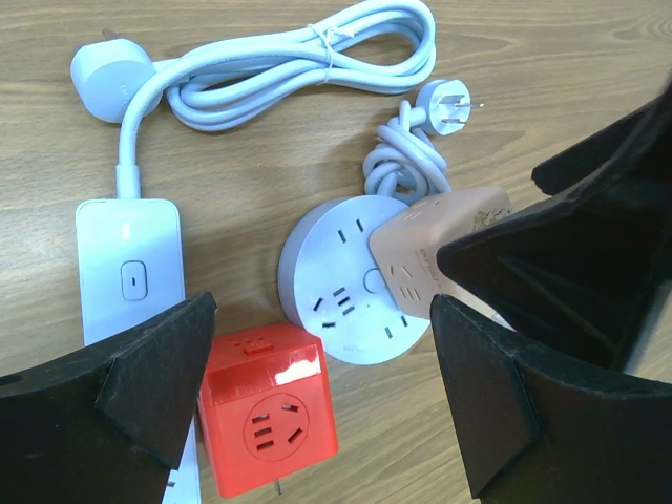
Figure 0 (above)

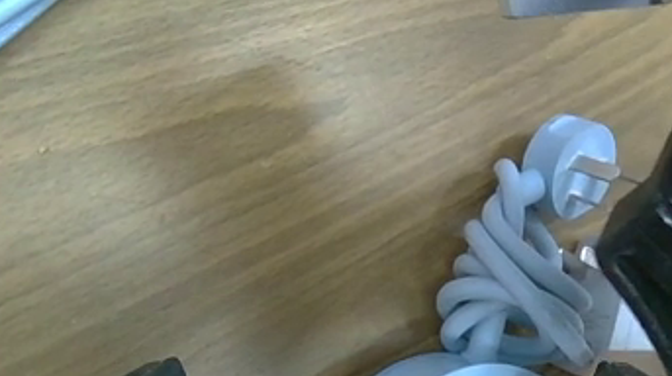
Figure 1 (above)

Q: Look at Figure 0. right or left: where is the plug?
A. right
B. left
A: B
